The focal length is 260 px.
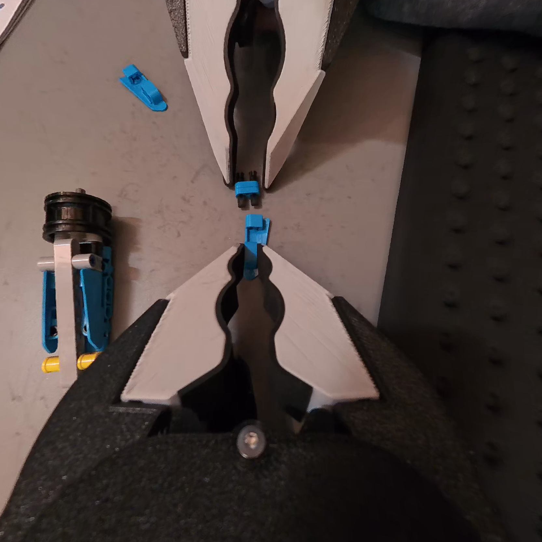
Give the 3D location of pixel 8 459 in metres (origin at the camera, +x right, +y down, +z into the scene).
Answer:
(-0.126, 0.090, 0.117)

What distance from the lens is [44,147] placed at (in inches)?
6.32

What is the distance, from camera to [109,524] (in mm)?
40

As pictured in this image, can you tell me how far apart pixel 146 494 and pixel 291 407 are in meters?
0.042

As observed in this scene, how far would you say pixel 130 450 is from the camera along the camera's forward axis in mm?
48

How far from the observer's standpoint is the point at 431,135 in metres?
0.173

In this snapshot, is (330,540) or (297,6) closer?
(330,540)

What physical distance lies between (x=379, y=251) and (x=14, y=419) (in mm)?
216

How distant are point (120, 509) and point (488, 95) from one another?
264 millimetres

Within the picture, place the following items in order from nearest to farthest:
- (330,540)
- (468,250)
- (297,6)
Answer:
(330,540)
(297,6)
(468,250)

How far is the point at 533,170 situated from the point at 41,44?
339 mm

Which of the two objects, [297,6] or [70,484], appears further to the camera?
[297,6]

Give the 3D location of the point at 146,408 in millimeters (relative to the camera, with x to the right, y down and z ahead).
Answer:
(-29, 32, 59)

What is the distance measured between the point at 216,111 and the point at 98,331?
128 millimetres

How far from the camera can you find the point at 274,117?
0.467 ft

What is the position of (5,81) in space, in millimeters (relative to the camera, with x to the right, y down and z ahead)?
(-184, -131, 170)

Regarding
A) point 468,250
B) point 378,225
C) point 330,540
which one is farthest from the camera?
point 378,225

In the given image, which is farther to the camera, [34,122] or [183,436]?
[34,122]

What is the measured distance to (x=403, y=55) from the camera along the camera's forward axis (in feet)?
0.685

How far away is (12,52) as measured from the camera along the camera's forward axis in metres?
0.176

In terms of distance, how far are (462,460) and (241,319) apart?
0.351 feet

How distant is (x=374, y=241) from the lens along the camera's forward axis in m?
0.167

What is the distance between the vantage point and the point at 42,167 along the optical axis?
0.514 ft
